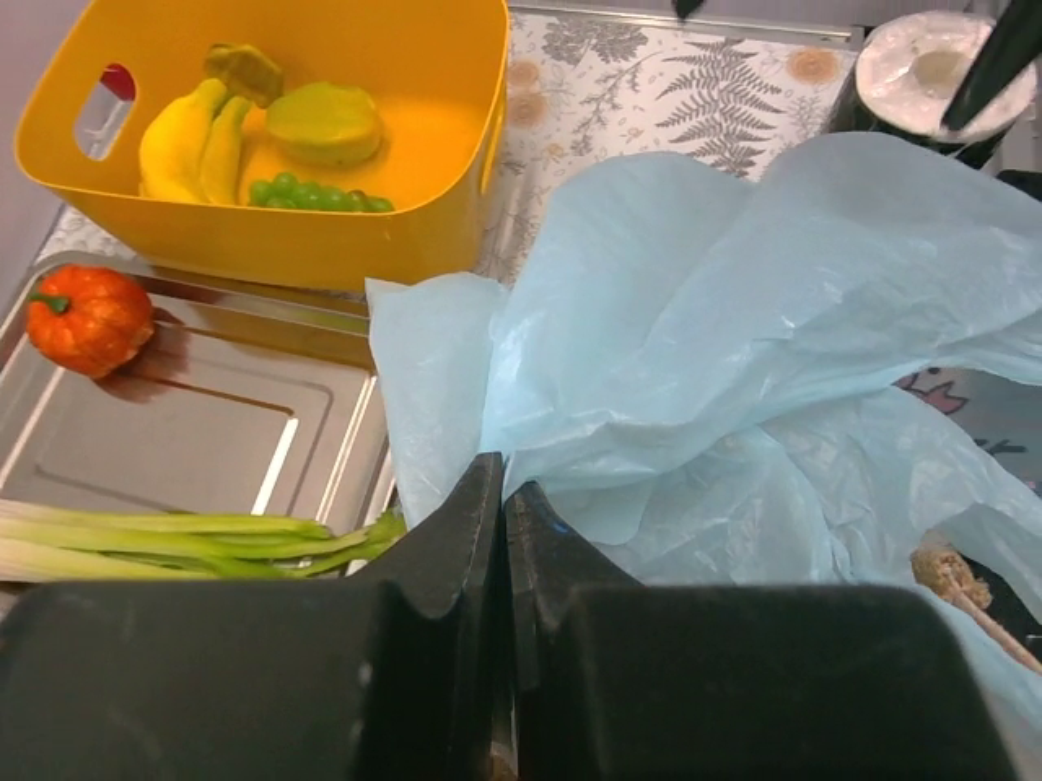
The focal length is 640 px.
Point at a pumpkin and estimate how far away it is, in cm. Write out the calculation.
Location: (90, 318)
Endpoints: (69, 370), (111, 269)
Size in the image = sqrt((111 - 69)^2 + (370 - 269)^2) = 109 px
Real size: about 7.6 cm
Distance = focal length * real size / size in the image = 640 * 7.6 / 109 = 44.6 cm
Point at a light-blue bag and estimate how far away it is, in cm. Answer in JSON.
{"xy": [733, 326], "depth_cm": 15.4}
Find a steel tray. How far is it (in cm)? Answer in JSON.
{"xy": [179, 440], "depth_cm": 44.7}
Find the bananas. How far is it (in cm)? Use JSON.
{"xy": [179, 139], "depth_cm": 46.6}
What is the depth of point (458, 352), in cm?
16.8
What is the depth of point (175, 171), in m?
0.451
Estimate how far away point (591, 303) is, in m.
0.166
